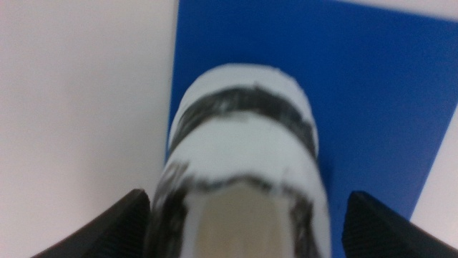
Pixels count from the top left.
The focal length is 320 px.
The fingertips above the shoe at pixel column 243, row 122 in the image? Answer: no
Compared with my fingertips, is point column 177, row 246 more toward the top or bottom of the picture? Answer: bottom
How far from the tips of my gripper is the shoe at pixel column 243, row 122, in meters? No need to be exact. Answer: 0.04
